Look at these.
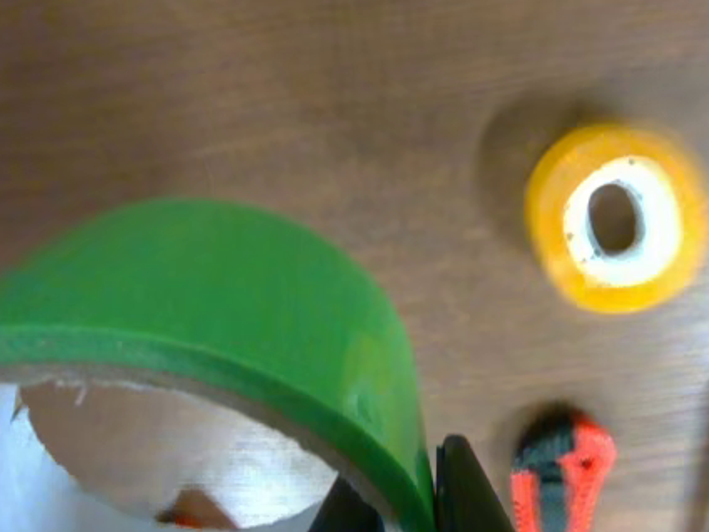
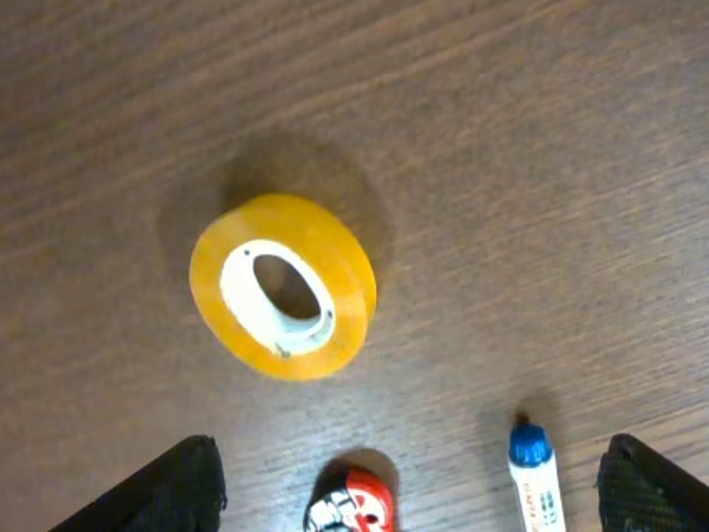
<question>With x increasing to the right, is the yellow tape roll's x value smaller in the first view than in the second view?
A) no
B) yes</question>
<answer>A) no</answer>
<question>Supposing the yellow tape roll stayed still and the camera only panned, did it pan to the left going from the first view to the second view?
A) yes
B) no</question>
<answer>B) no</answer>
